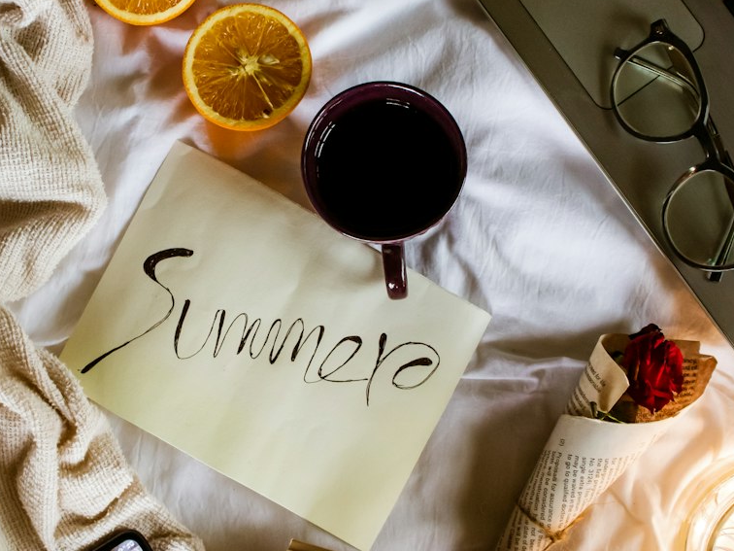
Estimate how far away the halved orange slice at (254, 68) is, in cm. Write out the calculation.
Opposite edges: (182, 67), (312, 67)
Physical size ~ 9.9 cm
Size in the image = 312 - 182 = 130 px
Focal length ~ 980 px
Depth = focal length * physical size / size in the image = 980 * 9.9 / 130 = 74.6 cm
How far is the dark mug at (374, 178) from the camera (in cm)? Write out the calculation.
Opposite edges: (368, 82), (401, 299)
Physical size ~ 16.2 cm
Size in the image = sqrt((401 - 368)**2 + (299 - 82)**2) = 219 px
Depth = focal length * physical size / size in the image = 980 * 16.2 / 219 = 72.5 cm
